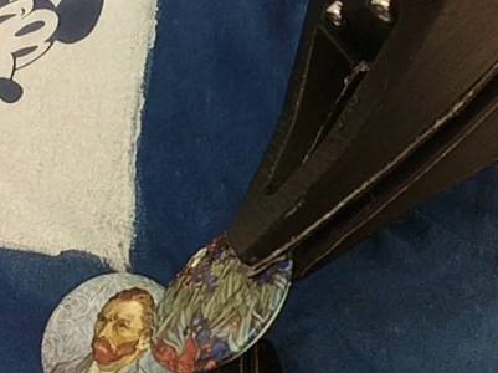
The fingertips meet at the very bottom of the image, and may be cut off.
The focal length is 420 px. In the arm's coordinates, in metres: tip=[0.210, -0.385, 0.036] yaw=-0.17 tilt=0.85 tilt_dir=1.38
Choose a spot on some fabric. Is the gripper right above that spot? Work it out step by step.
Fabric: at (73, 8)
Spot straight below the gripper: (249, 350)
Error right in the image: about -0.074 m
Error up in the image: about 0.130 m
Image right, in the arm's axes = (cos(yaw), sin(yaw)) = (cos(-0.17), sin(-0.17)) = (0.986, -0.169)
Image up, in the arm's axes = (-sin(yaw), cos(yaw)) = (0.169, 0.986)
Move = error right * image right + error up * image up = -0.074 * (0.986, -0.169) + 0.130 * (0.169, 0.986) = (-0.051, 0.141) m
Target = tip + move = (0.210, -0.385) + (-0.051, 0.141) = (0.159, -0.244) m
Distance to move = sqrt((-0.051)^2 + 0.141^2) = 0.150 m
Lined up (within 0.02 m)? 0.150 >= 0.02, so no
